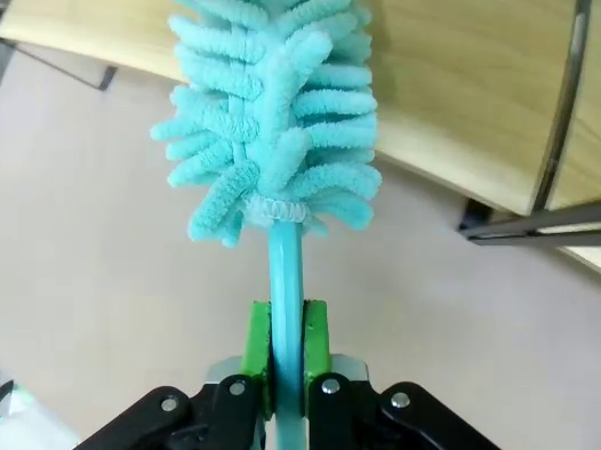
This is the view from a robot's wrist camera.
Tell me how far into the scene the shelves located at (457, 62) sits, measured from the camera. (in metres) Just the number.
0.180
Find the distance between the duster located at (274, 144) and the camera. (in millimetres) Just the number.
109
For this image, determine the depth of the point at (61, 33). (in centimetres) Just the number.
23.2
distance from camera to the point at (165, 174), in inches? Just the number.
15.2
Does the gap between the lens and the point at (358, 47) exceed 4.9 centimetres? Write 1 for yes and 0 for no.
1
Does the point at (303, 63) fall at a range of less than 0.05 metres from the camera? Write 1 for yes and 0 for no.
0
